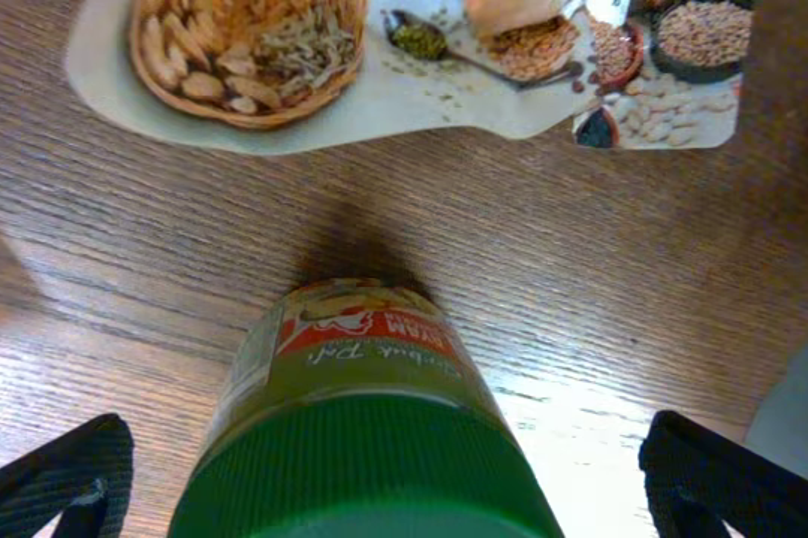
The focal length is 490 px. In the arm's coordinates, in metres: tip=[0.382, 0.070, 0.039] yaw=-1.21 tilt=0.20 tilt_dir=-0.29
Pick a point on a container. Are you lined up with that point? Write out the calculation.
Container: at (362, 447)
Going straight down, the gripper lands at: (381, 333)
Error right in the image ≈ -0.008 m
Error up in the image ≈ 0.018 m (measured parallel to the ground, though from here the point appears below the landing spot)
Image right, in the arm's axes = (cos(yaw), sin(yaw)) = (cos(-1.21), sin(-1.21)) = (0.353, -0.936)
Image up, in the arm's axes = (-sin(yaw), cos(yaw)) = (0.936, 0.353)
Move = error right · image right + error up · image up = -0.008 · (0.353, -0.936) + 0.018 · (0.936, 0.353) = (0.014, 0.014) m
New position = tip + move = (0.382, 0.070) + (0.014, 0.014) = (0.396, 0.084) m
Length of the move = √(0.014² + 0.014²) = 0.01980 m
Lined up (within 0.02 m)? 0.01980 < 0.02, so yes
